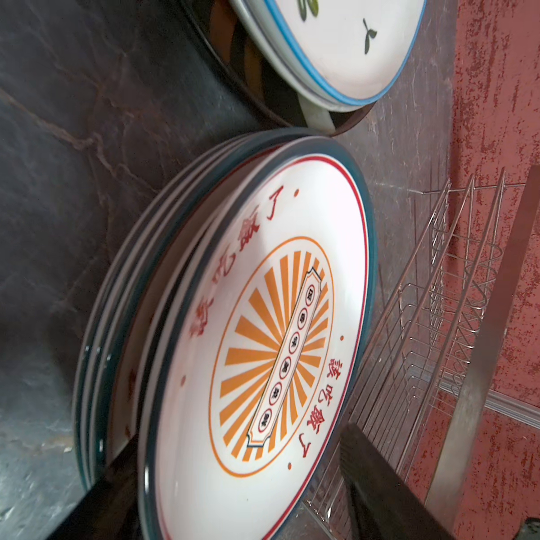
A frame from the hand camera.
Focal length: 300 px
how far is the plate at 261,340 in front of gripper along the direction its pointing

Approximately 53 mm.

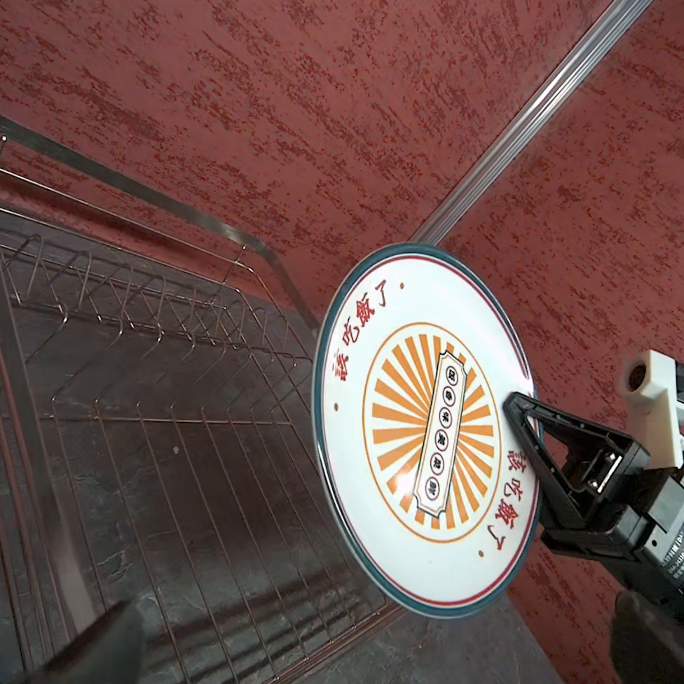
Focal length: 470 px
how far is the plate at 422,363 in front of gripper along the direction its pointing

Approximately 172 mm.

